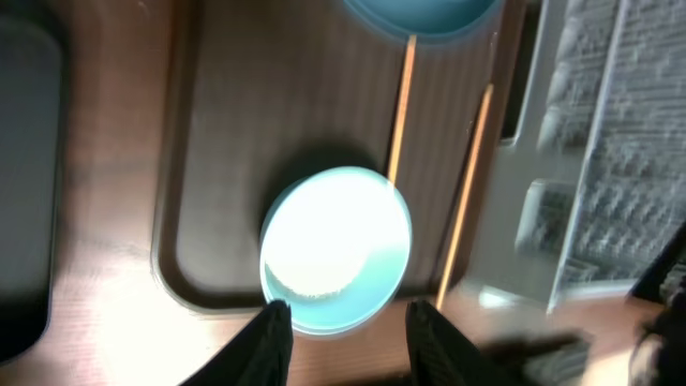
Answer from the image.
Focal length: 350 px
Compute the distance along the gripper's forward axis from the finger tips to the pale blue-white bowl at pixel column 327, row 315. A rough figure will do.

Around 0.15 m to go.

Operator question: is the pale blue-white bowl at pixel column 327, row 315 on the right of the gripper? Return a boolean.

false

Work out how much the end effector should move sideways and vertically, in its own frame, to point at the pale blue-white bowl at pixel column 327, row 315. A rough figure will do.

Move the gripper 0.02 m left and 0.15 m down.

